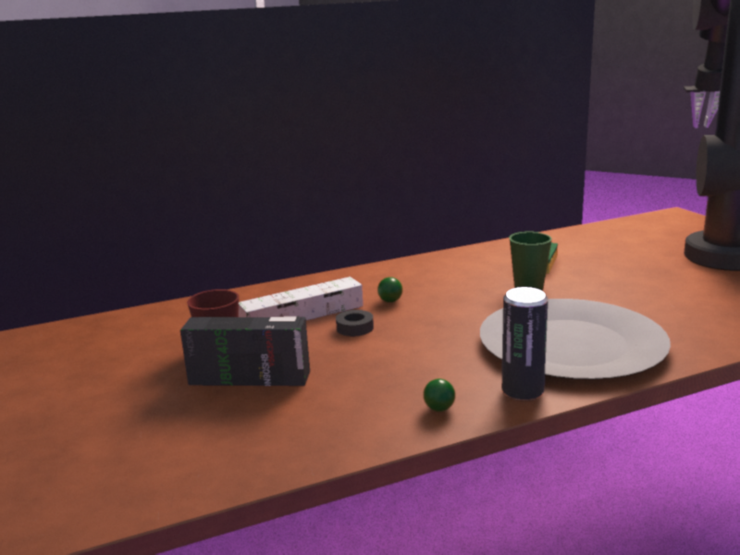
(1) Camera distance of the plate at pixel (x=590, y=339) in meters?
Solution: 1.05 metres
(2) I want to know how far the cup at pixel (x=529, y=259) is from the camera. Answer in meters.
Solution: 1.20 metres
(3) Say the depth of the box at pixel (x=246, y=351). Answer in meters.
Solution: 0.96 metres
